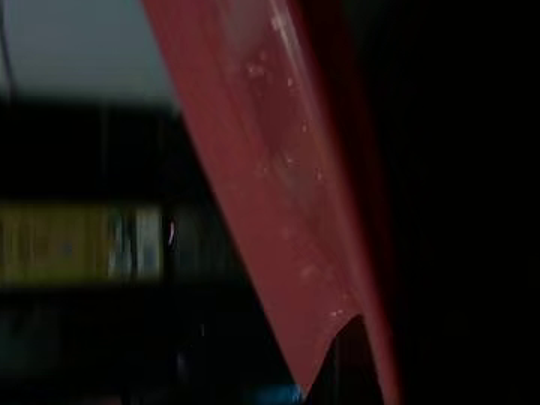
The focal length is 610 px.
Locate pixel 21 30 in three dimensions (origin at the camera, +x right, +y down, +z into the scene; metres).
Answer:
(-0.118, -0.081, 0.313)

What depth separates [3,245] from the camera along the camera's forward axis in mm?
493

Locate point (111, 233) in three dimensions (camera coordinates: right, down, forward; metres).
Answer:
(-0.128, 0.026, 0.512)

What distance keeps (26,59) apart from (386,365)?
306 millimetres

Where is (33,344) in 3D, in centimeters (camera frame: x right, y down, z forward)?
(-17.2, 10.4, 45.7)

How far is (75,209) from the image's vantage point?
0.51 metres

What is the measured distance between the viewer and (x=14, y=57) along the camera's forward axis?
0.33 m

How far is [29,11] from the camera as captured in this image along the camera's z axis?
305 mm

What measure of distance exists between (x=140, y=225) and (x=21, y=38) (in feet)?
0.74

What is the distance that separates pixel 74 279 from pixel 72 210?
0.182ft

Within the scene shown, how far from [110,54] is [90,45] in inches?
0.43

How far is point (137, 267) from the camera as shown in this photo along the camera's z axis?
0.51m

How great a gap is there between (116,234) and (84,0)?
24.4cm

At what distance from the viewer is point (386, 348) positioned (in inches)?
2.86

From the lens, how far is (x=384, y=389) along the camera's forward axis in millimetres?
73

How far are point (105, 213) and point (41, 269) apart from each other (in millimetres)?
66

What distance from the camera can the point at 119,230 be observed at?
1.687 feet

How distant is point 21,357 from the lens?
44.7 cm
